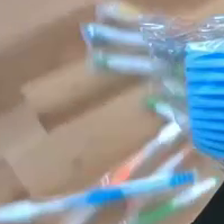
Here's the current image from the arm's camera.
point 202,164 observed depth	0.399 meters
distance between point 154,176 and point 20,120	0.137 meters
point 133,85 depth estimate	0.373 meters
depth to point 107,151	0.370 meters
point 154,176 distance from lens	0.380 meters
